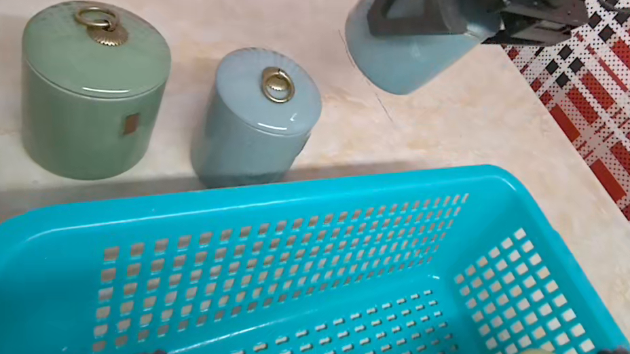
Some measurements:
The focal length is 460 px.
What is the direct line distance between the grey-green tea canister located at 97,56 and the turquoise basket located at 328,302?
=> Roughly 8.7 inches in a straight line.
Give me a length estimate for the grey-green tea canister located at 97,56.
=> close to 4.3 inches
